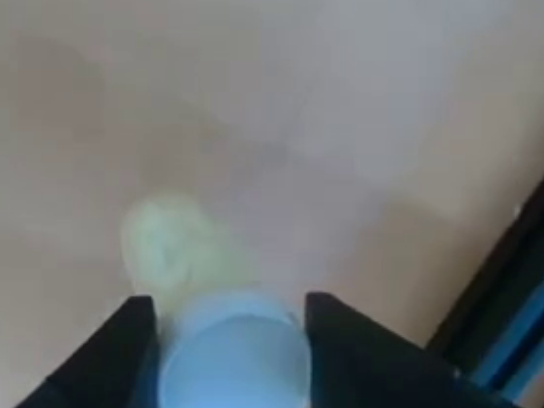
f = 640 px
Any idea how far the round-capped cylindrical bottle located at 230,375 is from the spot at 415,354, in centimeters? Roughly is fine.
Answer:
Around 3 centimeters, point to point.
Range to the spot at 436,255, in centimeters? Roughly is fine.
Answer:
About 18 centimeters.
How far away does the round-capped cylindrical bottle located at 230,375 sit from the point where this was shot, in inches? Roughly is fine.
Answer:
Approximately 4 inches.
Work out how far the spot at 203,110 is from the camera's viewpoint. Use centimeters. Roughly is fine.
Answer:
Depth: 15 centimeters.
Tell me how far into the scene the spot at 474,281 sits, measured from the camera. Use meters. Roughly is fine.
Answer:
About 0.19 meters.
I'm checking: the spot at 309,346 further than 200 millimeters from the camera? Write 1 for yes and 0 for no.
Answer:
0
